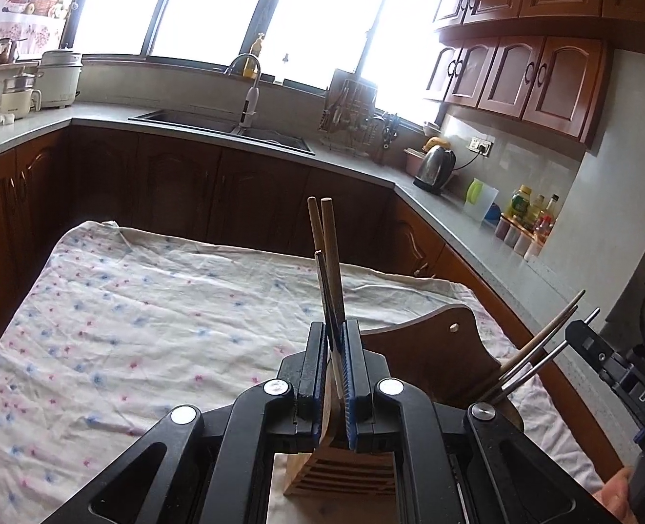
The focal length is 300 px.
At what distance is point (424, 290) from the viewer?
0.56 m

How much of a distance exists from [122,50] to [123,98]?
393 mm

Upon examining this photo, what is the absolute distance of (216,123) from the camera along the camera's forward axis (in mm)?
1309

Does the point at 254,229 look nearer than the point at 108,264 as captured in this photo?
No

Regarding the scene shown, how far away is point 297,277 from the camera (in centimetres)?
46.7

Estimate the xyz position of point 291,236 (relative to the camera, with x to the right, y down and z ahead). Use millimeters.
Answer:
(-136, -110, 1289)

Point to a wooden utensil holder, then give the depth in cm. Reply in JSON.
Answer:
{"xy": [345, 470], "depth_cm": 16.1}

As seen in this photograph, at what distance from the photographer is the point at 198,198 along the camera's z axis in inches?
44.24

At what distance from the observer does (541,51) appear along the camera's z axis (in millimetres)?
713

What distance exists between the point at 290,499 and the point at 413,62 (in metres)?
2.14

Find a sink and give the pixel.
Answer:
(228, 126)

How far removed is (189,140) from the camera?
98.2cm

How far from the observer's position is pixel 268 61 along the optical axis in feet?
4.56

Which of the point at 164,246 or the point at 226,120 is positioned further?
the point at 226,120

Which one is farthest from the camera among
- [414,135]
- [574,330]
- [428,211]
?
[414,135]

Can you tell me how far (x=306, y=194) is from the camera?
119.1 cm

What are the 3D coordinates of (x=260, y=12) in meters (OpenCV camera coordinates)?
(-0.379, -1.455, 1.291)

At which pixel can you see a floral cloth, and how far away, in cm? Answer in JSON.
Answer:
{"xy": [126, 324], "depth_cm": 28.9}

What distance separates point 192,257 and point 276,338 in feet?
0.61

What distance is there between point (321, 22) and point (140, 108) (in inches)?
45.64
